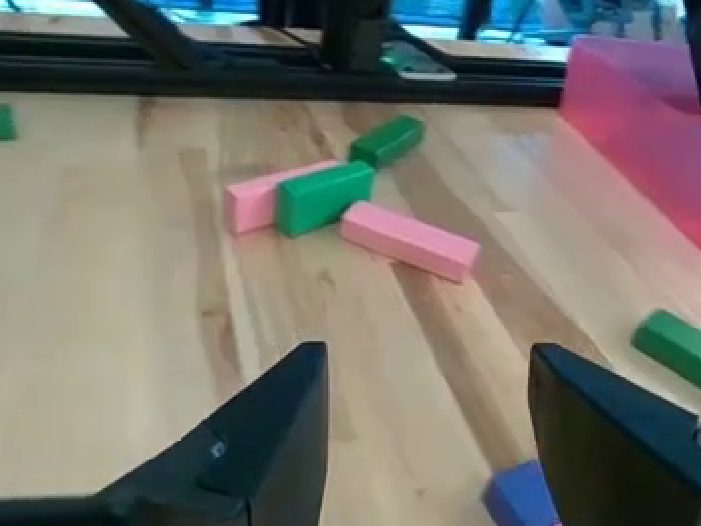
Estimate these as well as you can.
Prompt: Assess if the spot at pixel (x=425, y=122) is at a larger distance from the camera than the spot at pixel (x=108, y=0).
A: No B: Yes
Response: B

Prompt: Distance of the spot at pixel (x=68, y=469) from the lens?
A: 230 millimetres B: 435 millimetres
Response: A

Prompt: Which object, the spot at pixel (x=68, y=272) or the spot at pixel (x=104, y=370), has more distance to the camera?
A: the spot at pixel (x=104, y=370) B: the spot at pixel (x=68, y=272)
Response: B

Prompt: What depth does the camera see the spot at pixel (x=38, y=443) at?
A: 38 millimetres B: 238 millimetres C: 129 millimetres D: 69 millimetres
Response: B

Prompt: Is the spot at pixel (x=431, y=300) less than 760 millimetres away from where the picture was taken?
A: No B: Yes
Response: B

Prompt: Work out how far the spot at pixel (x=104, y=370) is from the spot at pixel (x=425, y=122).
A: 3114 millimetres B: 339 millimetres C: 1487 millimetres D: 710 millimetres
Response: B

